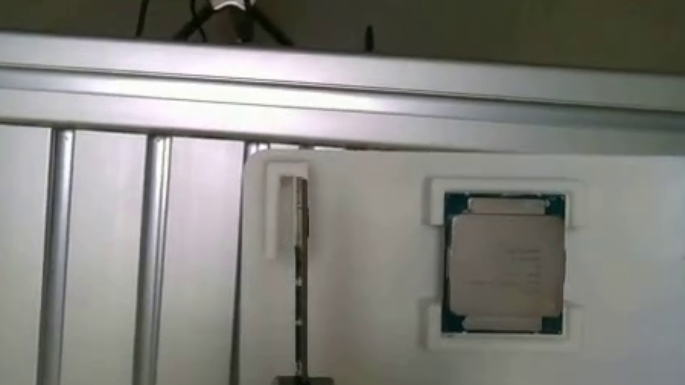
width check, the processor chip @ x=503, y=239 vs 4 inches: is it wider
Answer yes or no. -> No.
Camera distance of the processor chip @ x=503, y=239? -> 8.7 inches.
